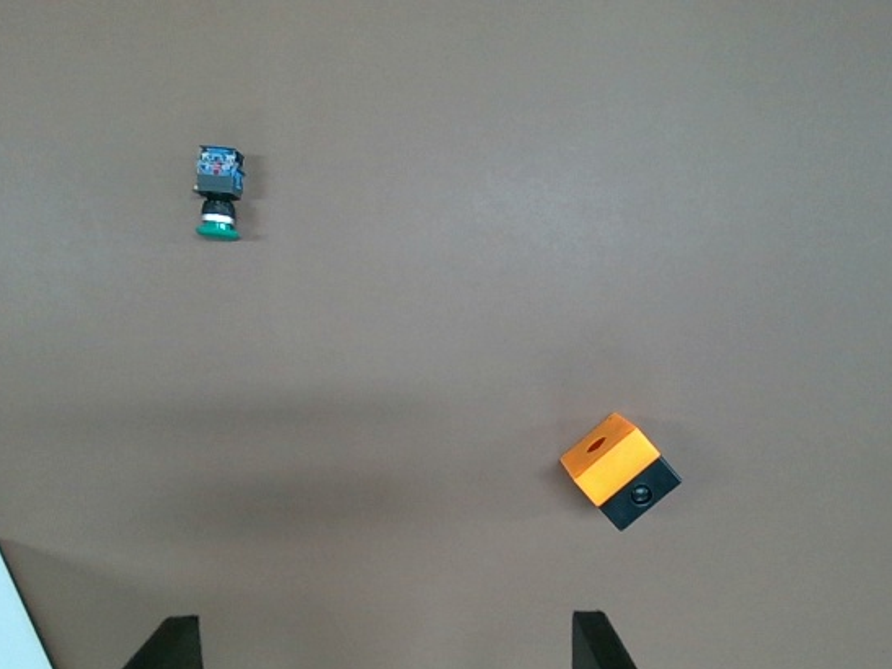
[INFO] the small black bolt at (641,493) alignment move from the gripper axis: 20.1 centimeters to the right, then 7.3 centimeters down
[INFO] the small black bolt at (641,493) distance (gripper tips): 43.9 centimeters
